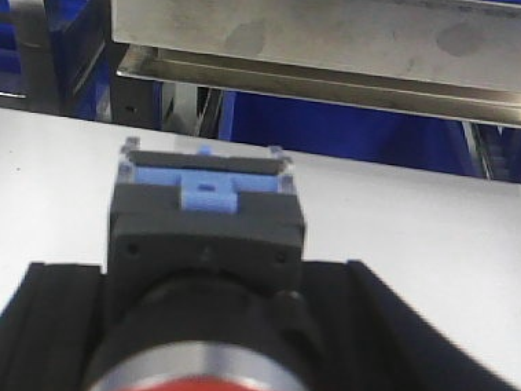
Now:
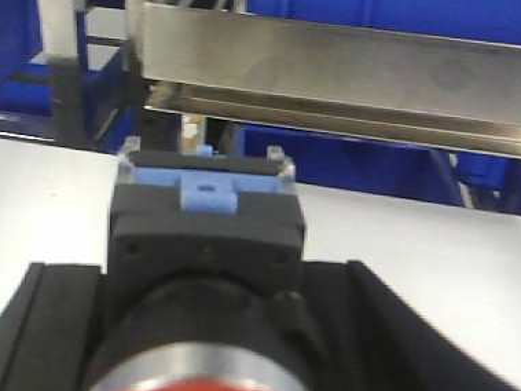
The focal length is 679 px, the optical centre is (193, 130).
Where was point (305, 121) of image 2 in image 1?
[296, 88]
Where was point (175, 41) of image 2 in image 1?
[148, 2]
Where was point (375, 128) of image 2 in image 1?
[373, 96]
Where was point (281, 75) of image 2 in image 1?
[268, 39]
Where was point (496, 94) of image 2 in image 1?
[511, 61]
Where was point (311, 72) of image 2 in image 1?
[302, 36]
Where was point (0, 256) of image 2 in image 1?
out of view
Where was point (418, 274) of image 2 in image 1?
[415, 256]
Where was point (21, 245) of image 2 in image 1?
out of view
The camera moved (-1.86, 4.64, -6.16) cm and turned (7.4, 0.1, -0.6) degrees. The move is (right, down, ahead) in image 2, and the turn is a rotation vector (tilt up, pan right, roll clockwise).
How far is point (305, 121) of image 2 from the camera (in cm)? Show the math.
Same point in image 1: (296, 88)
Lens distortion: small
Corrected for the turn = (296, 88) rotated by (-7.4, -0.1, 0.6) degrees = (295, 177)
Disparity in y = 177 - 121 = 56 px
Pixels from centre = 177 - 130 = 47 px
Depth = (focal length · move down - pixels from centre · move ahead) / disparity = (679 · 4.64 - 47 · (-6.16)) / 56 = (3150.56 - (-289.52)) / 56 = 3440.08 / 56 = 61.4 cm
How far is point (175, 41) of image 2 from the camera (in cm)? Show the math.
Same point in image 1: (148, 2)
Lens distortion: small
Corrected for the turn = (148, 2) rotated by (-7.4, -0.1, 0.6) degrees = (148, 91)
Disparity in y = 91 - 41 = 50 px
Pixels from centre = 91 - 130 = -39 px
Depth = (focal length · move down - pixels from centre · move ahead) / disparity = (679 · 4.64 - (-39) · (-6.16)) / 50 = (3150.56 - 240.24) / 50 = 2910.32 / 50 = 58.2 cm
